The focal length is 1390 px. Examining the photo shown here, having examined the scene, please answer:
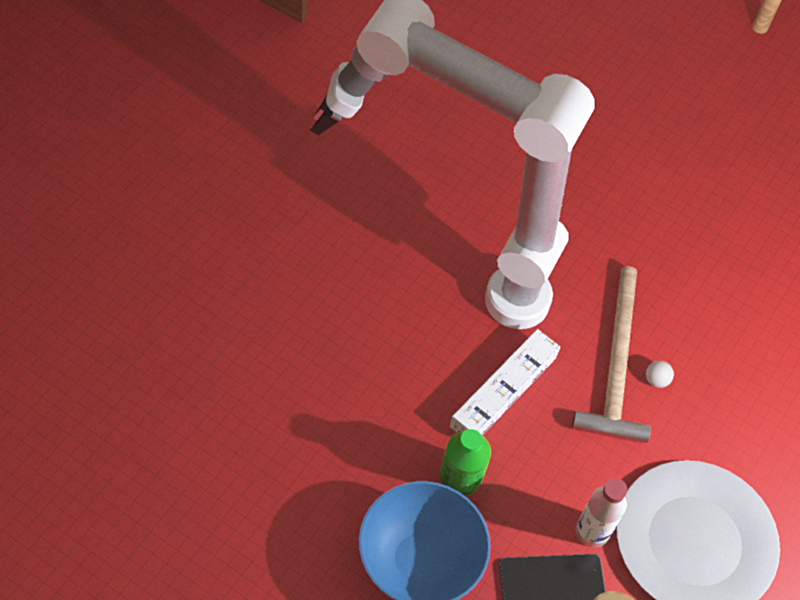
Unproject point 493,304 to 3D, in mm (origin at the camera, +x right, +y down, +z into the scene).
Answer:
(140, 7, 2080)

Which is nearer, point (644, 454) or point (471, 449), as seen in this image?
point (471, 449)

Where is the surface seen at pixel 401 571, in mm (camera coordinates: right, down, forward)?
(2, 368, 1885)

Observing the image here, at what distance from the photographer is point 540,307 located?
6.827ft

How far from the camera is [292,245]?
2141mm

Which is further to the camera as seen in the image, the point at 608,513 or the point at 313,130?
the point at 313,130

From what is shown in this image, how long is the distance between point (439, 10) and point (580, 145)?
0.360 m

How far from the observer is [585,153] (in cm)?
228.0

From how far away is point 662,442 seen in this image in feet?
6.635

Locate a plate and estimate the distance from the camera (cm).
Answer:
[698, 534], 194.9 cm

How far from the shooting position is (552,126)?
1702mm

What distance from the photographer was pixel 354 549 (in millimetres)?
1900

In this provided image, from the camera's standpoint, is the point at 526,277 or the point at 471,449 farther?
the point at 526,277

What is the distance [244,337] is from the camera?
80.81 inches

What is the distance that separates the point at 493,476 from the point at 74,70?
965 mm

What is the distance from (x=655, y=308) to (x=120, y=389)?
2.676 ft

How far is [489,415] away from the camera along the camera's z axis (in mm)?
1981

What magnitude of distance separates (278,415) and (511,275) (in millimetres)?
390
